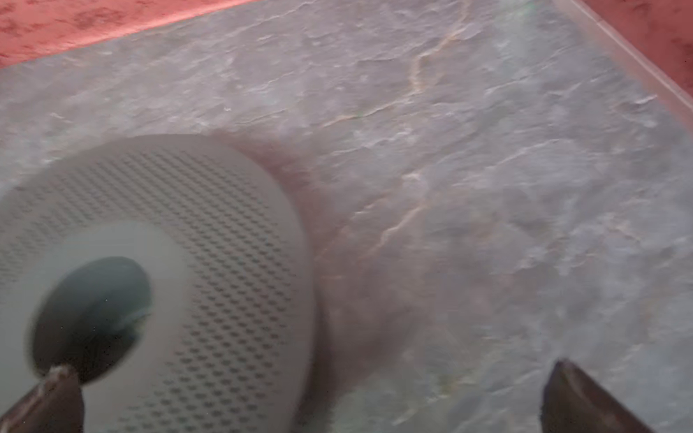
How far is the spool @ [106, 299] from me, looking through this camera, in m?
Approx. 0.239 metres
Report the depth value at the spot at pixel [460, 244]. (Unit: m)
Approx. 0.288 metres
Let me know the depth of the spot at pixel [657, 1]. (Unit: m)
Approx. 0.384 metres
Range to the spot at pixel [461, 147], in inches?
Approx. 12.8 inches
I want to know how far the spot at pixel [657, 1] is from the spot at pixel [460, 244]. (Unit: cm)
Approx. 27.5 centimetres
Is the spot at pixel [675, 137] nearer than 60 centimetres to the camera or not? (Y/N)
Y
